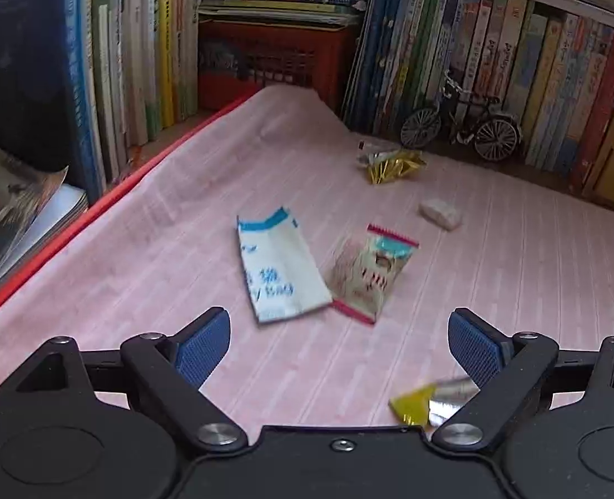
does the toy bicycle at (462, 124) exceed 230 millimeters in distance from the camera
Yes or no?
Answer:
yes
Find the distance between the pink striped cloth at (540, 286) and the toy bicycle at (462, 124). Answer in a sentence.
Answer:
Between the pink striped cloth at (540, 286) and the toy bicycle at (462, 124), the distance is 261 millimeters.
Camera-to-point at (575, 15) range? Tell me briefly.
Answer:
The scene depth at the point at (575, 15) is 370 millimeters.
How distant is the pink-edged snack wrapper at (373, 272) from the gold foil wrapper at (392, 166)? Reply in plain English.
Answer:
Straight-line distance, the gold foil wrapper at (392, 166) to the pink-edged snack wrapper at (373, 272): 177 millimeters.
